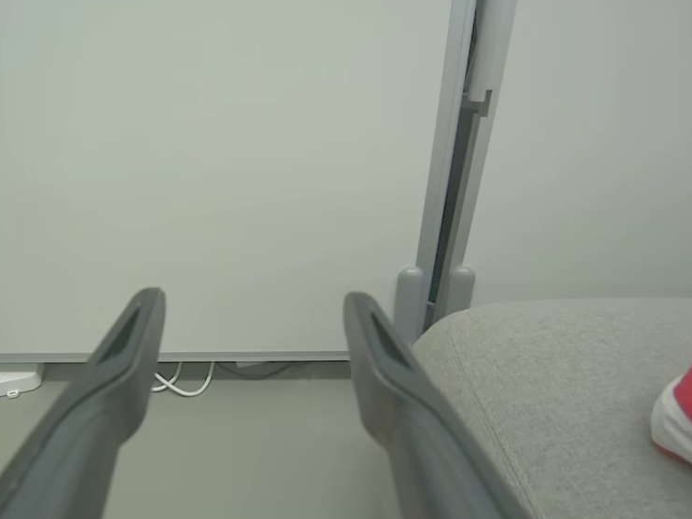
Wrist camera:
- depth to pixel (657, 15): 62.7 centimeters
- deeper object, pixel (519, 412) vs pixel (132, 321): pixel (519, 412)
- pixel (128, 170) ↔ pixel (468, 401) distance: 52.5 centimeters
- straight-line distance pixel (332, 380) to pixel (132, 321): 78.9 centimeters
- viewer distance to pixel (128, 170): 60.7 centimeters
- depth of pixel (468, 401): 35.3 centimeters
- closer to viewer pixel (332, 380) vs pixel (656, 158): pixel (656, 158)
